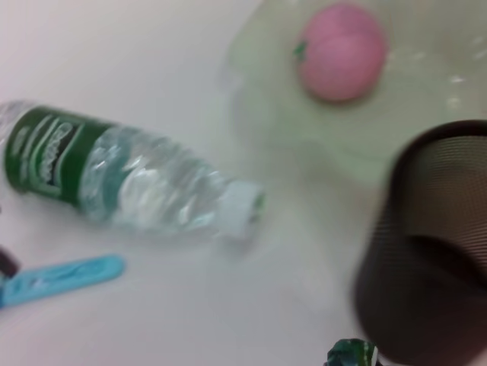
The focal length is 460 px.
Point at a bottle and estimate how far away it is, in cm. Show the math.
Location: (129, 177)
Endpoints: (114, 223), (138, 129)
Span in pixels = sqrt((138 - 114)^2 + (223 - 129)^2) = 97 px
Real span: about 5.6 cm
Distance from the camera = focal length * real span / span in pixels = 460 * 5.6 / 97 = 26.6 cm
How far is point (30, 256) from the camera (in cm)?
29.1
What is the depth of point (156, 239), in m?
0.294
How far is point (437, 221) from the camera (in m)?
0.255
